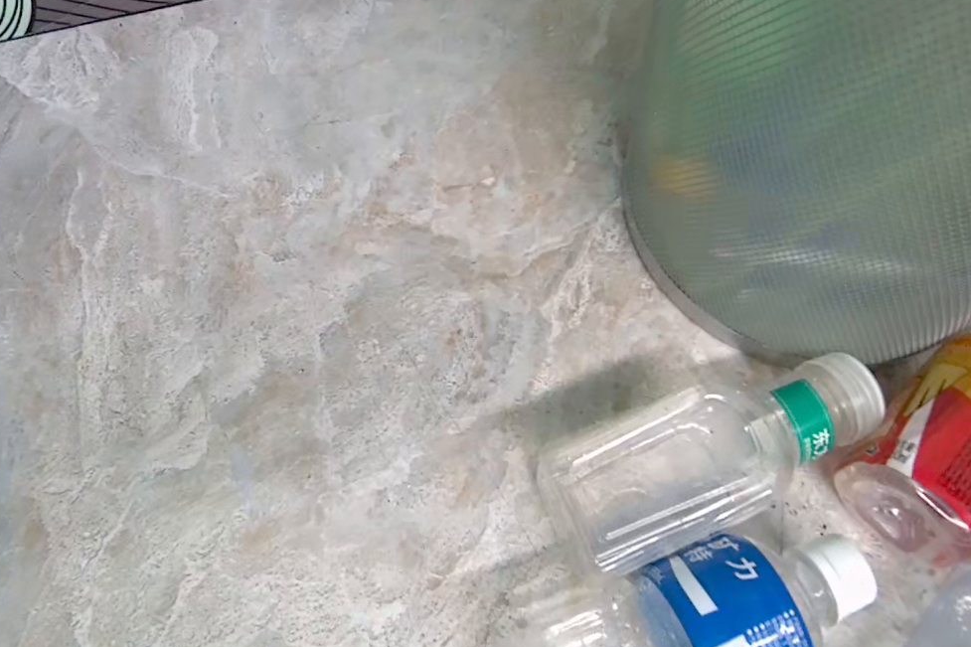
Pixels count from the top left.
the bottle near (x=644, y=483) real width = 2.8 in
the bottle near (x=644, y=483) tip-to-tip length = 6.5 in
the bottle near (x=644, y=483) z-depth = 13.4 in
